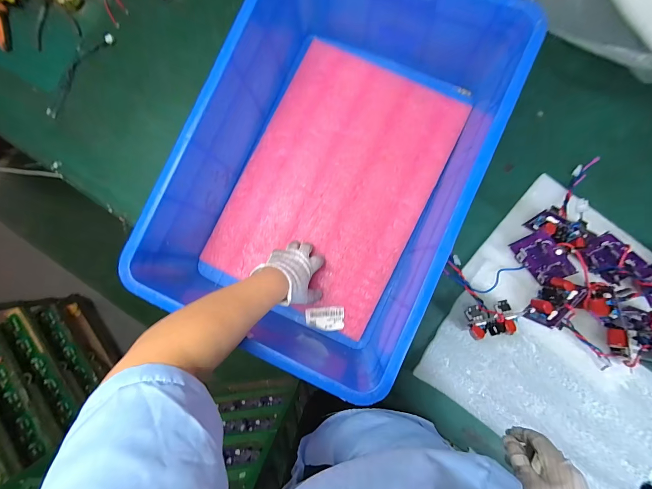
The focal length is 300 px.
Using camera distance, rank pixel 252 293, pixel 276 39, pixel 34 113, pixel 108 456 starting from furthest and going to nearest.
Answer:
pixel 34 113
pixel 276 39
pixel 252 293
pixel 108 456

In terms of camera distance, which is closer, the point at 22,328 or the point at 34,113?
the point at 34,113

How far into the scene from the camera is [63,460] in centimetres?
18.3

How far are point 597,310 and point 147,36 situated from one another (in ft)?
3.481

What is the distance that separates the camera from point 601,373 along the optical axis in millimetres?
545

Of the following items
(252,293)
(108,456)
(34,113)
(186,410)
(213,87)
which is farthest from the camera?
(34,113)

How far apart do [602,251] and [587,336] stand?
166 mm

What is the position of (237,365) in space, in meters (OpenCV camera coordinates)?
(-0.358, 0.490, 1.212)

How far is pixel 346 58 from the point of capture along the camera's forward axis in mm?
616

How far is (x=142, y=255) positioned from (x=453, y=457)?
18.62 inches

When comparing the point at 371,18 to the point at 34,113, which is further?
the point at 34,113

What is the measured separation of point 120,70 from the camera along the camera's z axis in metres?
0.680

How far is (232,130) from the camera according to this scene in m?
0.533

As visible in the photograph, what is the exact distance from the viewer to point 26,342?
3.407 ft

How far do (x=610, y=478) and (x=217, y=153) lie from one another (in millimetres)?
907

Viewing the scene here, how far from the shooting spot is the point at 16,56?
0.711m

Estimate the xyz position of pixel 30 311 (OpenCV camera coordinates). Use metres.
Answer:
(-1.126, 0.254, 1.135)

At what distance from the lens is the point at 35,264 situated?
1577mm

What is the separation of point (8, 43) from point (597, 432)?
4.947 ft

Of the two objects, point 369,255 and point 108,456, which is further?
point 369,255

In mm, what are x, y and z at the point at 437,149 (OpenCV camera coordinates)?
(225, -190, 600)

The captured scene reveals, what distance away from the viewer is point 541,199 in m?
0.582

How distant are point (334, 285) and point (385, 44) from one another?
1.525 ft
